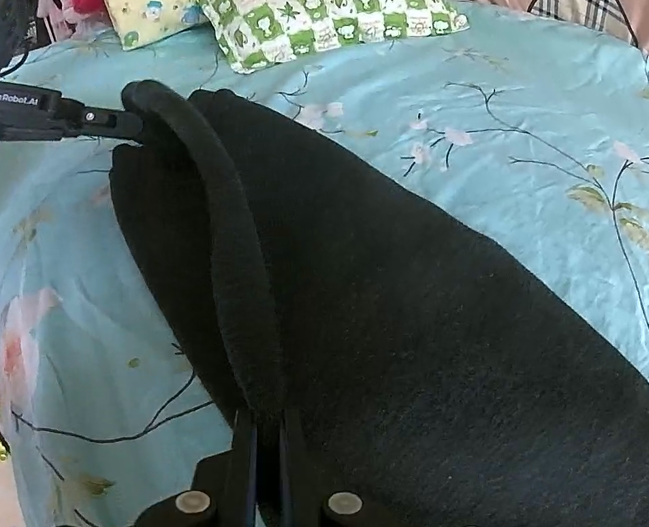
(1) For this image, determine the depth of the turquoise flowered bedsheet at pixel (x=575, y=135).
(a) 12.4 in
(b) 26.4 in
(c) 55.9 in
(d) 118.7 in
Solution: (a) 12.4 in
(2) For this image, determine the depth of the spot at pixel (x=257, y=35).
(a) 17.9 in
(b) 12.6 in
Solution: (a) 17.9 in
(3) For this image, determine the depth of the spot at pixel (x=75, y=524).
(a) 18.7 in
(b) 11.9 in
(c) 7.6 in
(d) 4.8 in
Solution: (d) 4.8 in
(4) For this image, determine the depth of the spot at pixel (x=158, y=345).
(a) 7.3 in
(b) 5.0 in
Solution: (a) 7.3 in
(5) For this image, determine the depth of the spot at pixel (x=567, y=116).
(a) 1.7 in
(b) 13.3 in
(c) 3.4 in
(d) 6.7 in
Solution: (b) 13.3 in
(6) For this image, determine the depth of the spot at pixel (x=77, y=201).
(a) 16.8 in
(b) 11.1 in
Solution: (b) 11.1 in
